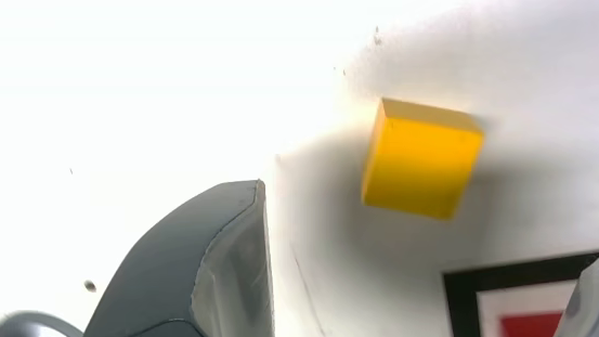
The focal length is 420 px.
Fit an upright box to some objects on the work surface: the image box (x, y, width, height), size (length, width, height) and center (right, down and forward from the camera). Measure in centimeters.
1. yellow cube: [362, 99, 121, 120], [4.2, 4.1, 4.1], [5.2, -0.7, 20.2] cm

